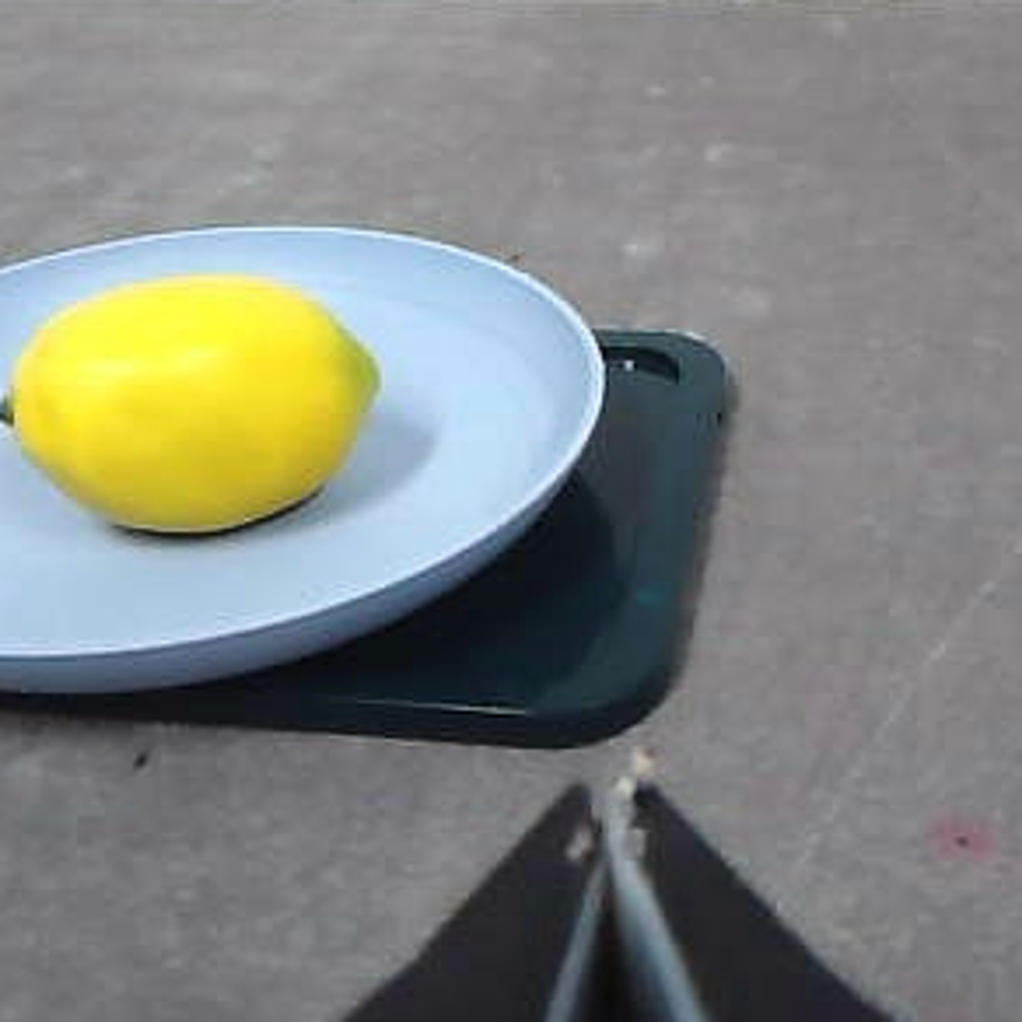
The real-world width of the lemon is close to 6.4 cm.
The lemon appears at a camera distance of 33.1 cm.
